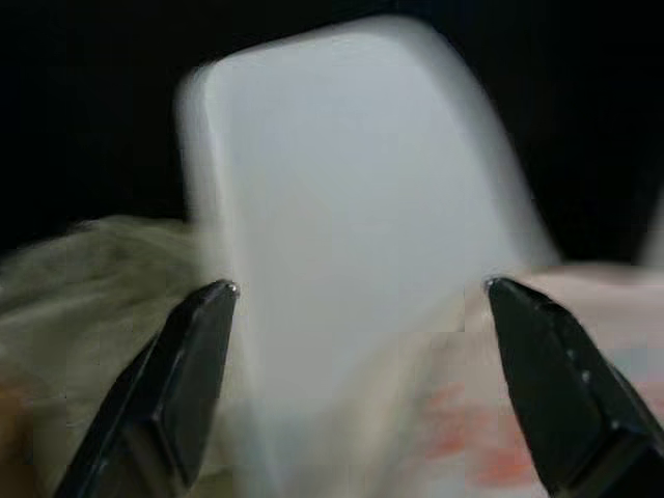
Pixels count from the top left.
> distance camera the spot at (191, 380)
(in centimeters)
8.0
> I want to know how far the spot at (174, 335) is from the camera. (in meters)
0.080
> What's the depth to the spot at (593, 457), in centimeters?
6.8
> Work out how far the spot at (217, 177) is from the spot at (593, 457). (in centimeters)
32.1
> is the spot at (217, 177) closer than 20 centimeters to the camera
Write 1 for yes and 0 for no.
0
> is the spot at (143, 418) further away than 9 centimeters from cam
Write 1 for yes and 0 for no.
0
